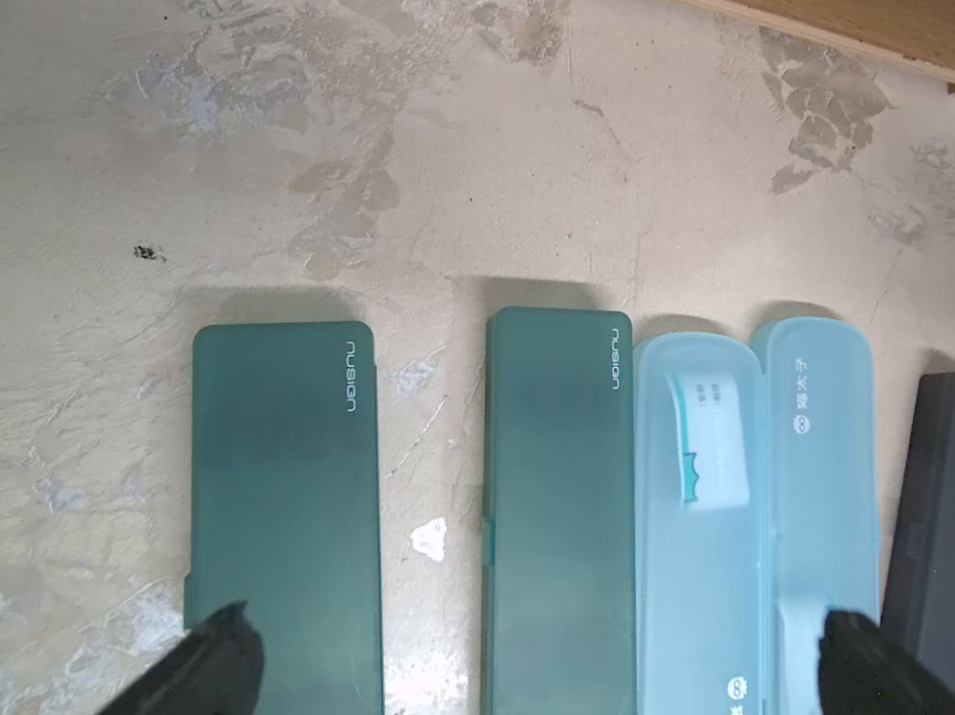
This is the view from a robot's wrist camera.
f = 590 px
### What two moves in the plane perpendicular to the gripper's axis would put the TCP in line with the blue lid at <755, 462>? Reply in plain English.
It's 0.110m to the right and 0.119m down.

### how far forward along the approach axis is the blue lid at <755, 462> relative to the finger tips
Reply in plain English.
0.178m ahead.

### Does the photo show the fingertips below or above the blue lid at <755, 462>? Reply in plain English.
The fingertips appear below the blue lid at <755, 462> in the photo.

